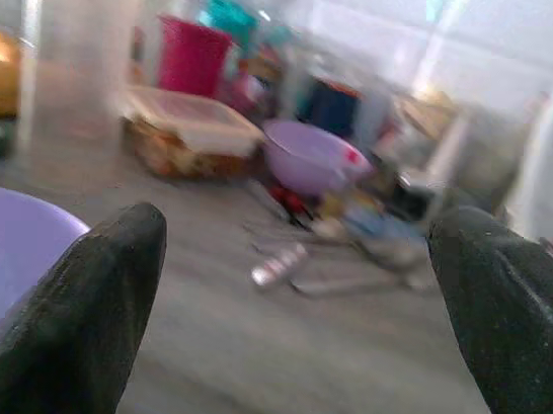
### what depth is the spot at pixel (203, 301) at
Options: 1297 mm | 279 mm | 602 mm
279 mm

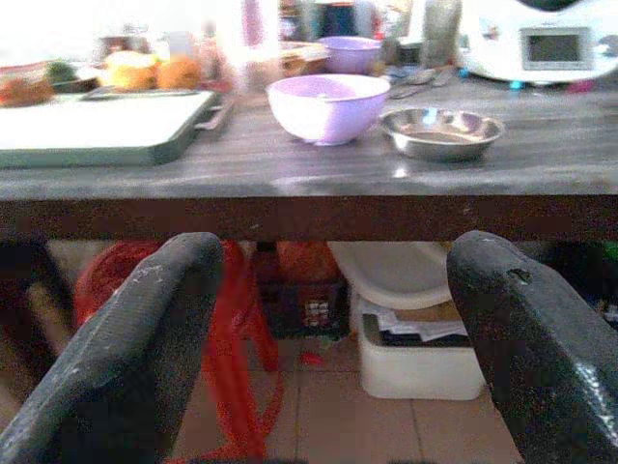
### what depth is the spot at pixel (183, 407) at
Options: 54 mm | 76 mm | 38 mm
76 mm

